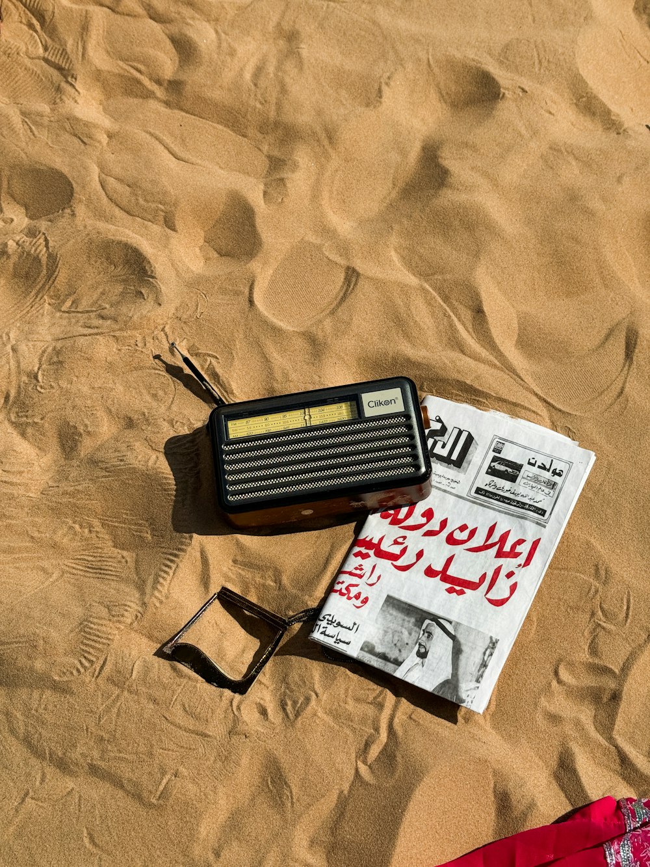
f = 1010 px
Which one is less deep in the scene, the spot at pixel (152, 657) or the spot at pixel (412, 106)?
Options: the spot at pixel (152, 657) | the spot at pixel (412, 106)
the spot at pixel (152, 657)
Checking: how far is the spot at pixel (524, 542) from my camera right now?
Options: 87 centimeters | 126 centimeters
126 centimeters
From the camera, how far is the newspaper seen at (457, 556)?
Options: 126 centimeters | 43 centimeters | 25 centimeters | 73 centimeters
126 centimeters
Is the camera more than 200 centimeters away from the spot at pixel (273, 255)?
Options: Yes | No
No
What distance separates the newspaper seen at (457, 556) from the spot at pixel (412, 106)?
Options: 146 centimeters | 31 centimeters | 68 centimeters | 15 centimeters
68 centimeters
